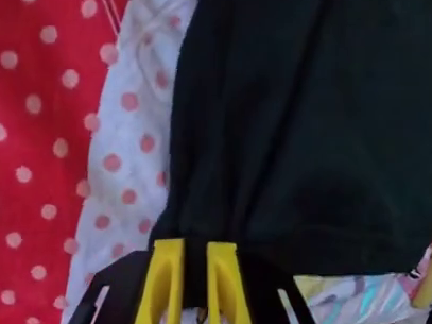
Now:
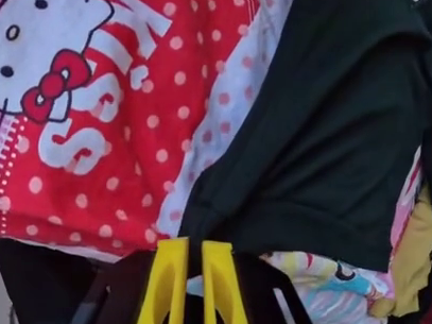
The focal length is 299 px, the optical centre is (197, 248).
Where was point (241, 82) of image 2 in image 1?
[130, 133]
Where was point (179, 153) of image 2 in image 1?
[62, 261]
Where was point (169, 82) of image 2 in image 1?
[10, 187]
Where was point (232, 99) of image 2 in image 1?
[125, 160]
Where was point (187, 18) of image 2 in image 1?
[1, 87]
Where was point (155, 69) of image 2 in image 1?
out of view
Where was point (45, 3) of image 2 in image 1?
out of view
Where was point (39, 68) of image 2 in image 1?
out of view
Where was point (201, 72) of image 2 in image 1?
[53, 151]
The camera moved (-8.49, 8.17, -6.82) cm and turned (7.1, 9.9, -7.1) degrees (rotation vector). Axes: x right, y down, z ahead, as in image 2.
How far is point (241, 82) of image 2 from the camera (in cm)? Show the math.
Match in image 1: (130, 133)
Lens distortion: too large to triangulate
Depth ≈ 20.9 cm
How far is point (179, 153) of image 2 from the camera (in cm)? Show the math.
Match in image 1: (62, 261)
Lens distortion: too large to triangulate
Depth ≈ 20.1 cm
